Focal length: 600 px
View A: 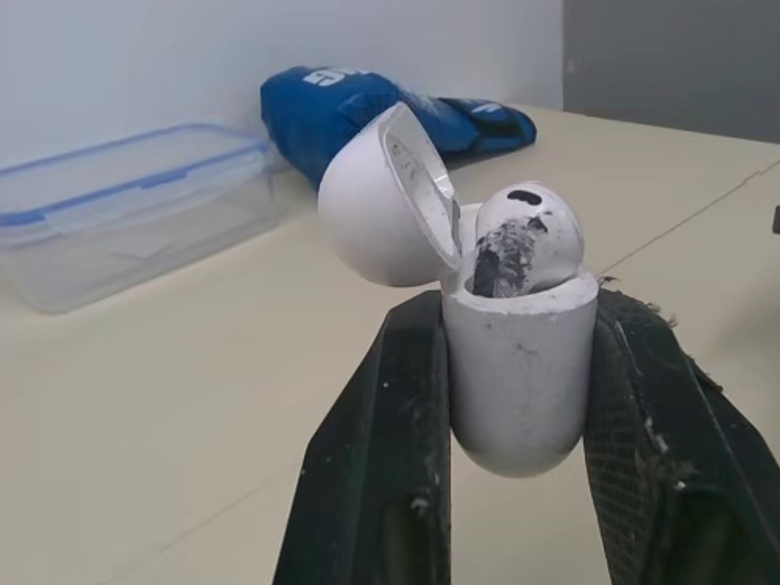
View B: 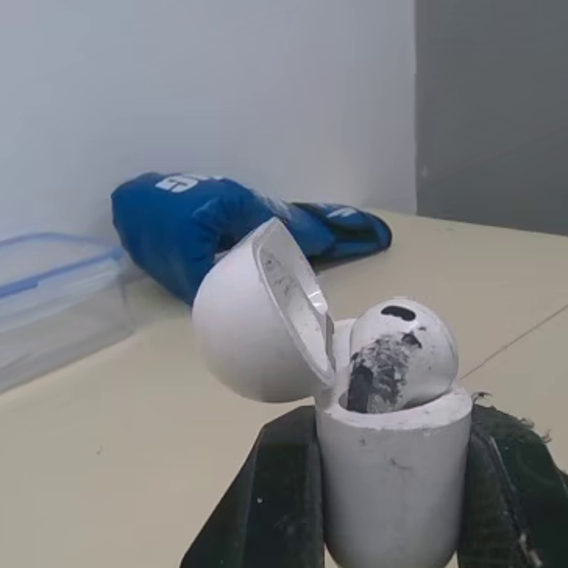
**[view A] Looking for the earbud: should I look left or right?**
Right

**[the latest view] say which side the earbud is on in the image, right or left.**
Right

